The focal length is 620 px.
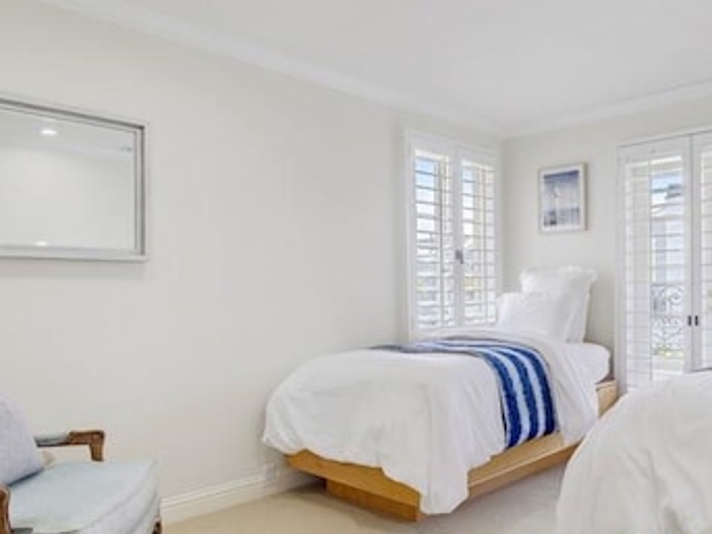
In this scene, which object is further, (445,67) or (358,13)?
(445,67)

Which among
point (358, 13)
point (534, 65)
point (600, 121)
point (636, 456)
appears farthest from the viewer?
point (600, 121)

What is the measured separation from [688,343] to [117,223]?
3.56m

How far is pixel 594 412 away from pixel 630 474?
167 centimetres

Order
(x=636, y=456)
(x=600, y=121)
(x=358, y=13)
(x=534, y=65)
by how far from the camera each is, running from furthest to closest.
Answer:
(x=600, y=121), (x=534, y=65), (x=358, y=13), (x=636, y=456)

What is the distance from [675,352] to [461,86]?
235 centimetres

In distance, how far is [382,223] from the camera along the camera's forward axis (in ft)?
14.2

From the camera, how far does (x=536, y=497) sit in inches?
130

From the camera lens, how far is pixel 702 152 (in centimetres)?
395

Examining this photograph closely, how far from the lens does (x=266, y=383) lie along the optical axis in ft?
12.0

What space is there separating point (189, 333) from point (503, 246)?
9.40 feet

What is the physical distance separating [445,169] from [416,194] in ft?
1.34

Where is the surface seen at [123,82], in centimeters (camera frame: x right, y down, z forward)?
(-110, -89, 323)

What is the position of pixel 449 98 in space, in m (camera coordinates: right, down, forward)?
(0.69, -1.21, 4.52)

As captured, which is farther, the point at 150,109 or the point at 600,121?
the point at 600,121

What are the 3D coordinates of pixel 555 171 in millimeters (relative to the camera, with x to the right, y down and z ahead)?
(1615, -764, 4890)

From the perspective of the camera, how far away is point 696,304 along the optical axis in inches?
155

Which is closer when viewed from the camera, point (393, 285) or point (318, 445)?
point (318, 445)

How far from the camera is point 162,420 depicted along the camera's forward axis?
3235 mm

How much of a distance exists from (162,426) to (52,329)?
70 cm

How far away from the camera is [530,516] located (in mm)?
3033

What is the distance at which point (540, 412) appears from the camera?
10.7 feet

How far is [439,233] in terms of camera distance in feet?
15.2
